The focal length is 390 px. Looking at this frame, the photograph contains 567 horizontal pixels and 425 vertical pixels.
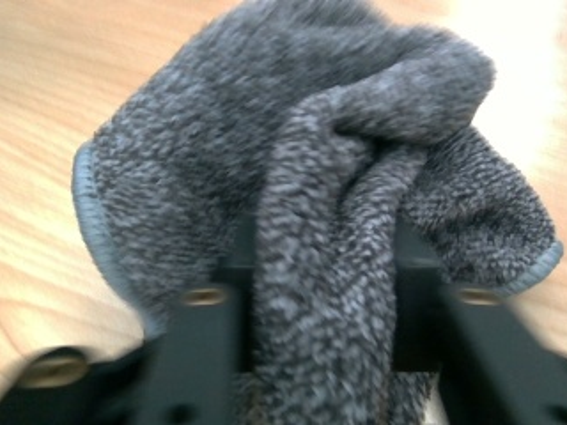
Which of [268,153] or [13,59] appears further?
[13,59]

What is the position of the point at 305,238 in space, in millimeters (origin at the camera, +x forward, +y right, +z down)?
(76, 4, 5)

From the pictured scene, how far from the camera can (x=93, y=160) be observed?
9.8cm

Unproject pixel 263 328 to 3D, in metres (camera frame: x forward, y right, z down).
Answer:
(0.073, -0.004, 0.022)

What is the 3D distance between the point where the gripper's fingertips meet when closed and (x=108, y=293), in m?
0.073

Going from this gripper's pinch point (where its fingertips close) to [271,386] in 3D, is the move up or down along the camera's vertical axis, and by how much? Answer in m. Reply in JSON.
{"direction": "down", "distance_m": 0.026}

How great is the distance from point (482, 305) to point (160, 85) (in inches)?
3.49

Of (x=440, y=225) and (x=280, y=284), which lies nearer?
(x=280, y=284)

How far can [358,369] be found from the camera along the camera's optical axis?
0.068 m

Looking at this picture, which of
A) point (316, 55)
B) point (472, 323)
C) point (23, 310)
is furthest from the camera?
point (23, 310)

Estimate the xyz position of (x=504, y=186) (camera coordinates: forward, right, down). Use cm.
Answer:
(9.7, 5.6, -0.7)

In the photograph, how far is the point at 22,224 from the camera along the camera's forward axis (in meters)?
0.143

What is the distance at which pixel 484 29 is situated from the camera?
24.9cm

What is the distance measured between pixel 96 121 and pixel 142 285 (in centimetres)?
11.6

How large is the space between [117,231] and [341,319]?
58mm

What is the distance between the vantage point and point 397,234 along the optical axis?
0.277 feet

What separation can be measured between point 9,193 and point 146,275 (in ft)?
0.315

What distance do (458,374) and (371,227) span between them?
0.031 meters

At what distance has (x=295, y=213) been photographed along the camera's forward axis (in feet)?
0.253

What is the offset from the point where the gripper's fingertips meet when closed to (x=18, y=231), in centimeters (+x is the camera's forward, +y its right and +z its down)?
(2.9, -10.7, 0.0)

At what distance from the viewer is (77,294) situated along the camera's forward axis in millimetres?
128

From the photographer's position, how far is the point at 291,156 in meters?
0.081

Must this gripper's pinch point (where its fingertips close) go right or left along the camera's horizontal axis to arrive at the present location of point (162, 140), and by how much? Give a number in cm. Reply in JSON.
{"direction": "left", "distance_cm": 4.0}

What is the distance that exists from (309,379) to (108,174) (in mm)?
68

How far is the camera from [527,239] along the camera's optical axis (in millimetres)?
103

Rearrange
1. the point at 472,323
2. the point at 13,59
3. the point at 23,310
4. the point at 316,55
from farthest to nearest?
the point at 13,59, the point at 23,310, the point at 316,55, the point at 472,323

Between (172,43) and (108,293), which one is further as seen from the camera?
(172,43)
